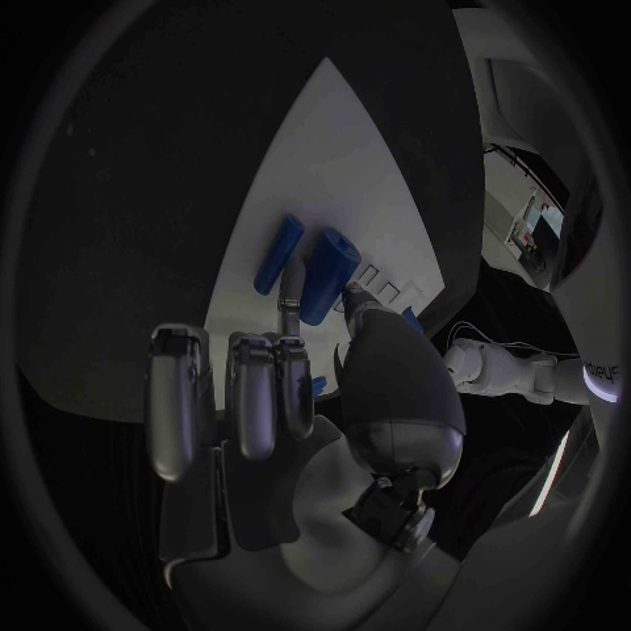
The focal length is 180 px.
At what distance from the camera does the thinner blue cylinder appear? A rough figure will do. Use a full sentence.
The depth of the thinner blue cylinder is 11 centimetres.
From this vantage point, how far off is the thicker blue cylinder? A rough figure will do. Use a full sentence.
Seen from the camera, the thicker blue cylinder lies at a depth of 12 centimetres.
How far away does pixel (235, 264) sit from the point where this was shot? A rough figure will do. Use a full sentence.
The picture puts pixel (235, 264) at a depth of 12 centimetres.
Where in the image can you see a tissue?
I can't find the tissue in this picture.
